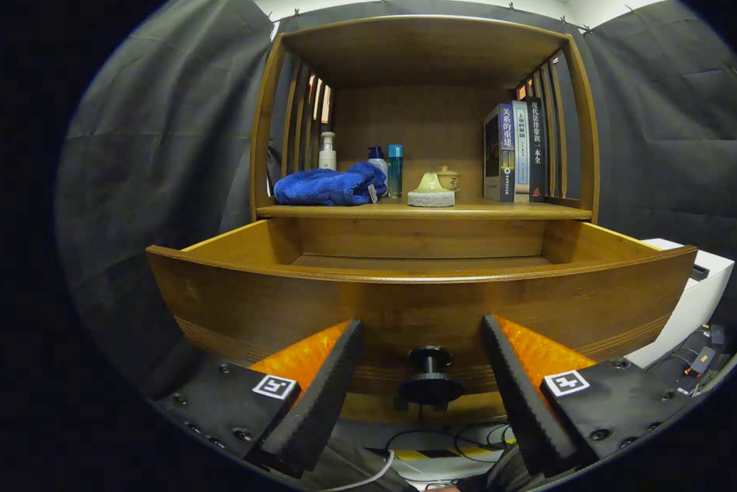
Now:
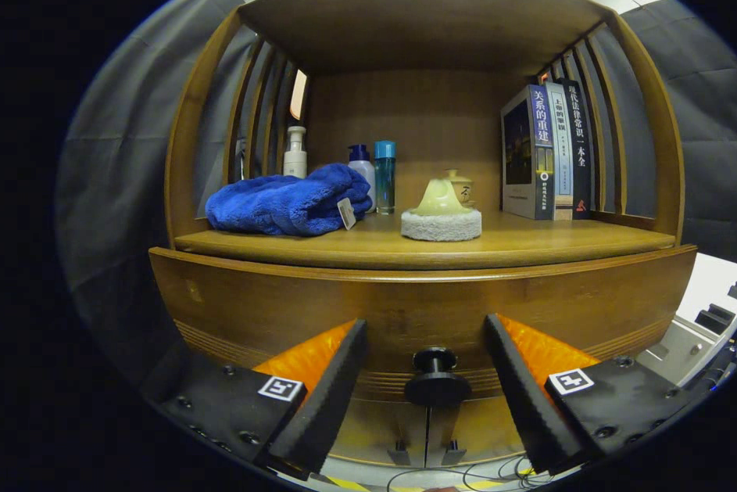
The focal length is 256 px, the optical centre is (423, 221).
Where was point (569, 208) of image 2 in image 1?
[526, 193]
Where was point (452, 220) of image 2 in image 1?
[436, 195]
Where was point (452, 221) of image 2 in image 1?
[436, 195]
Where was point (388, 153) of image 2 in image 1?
[397, 153]
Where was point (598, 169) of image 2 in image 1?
[549, 165]
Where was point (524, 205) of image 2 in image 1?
[495, 191]
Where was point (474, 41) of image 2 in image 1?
[462, 66]
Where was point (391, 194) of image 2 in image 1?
[399, 183]
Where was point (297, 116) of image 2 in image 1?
[325, 122]
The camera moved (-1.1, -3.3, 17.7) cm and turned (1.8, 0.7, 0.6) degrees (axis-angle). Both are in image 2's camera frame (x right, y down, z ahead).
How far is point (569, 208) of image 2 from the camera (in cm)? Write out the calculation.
Same point in image 1: (526, 193)
Lens distortion: too large to triangulate
Estimated depth ≈ 36.0 cm
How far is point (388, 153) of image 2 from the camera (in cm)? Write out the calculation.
Same point in image 1: (397, 153)
Lens distortion: too large to triangulate
Estimated depth ≈ 44.2 cm
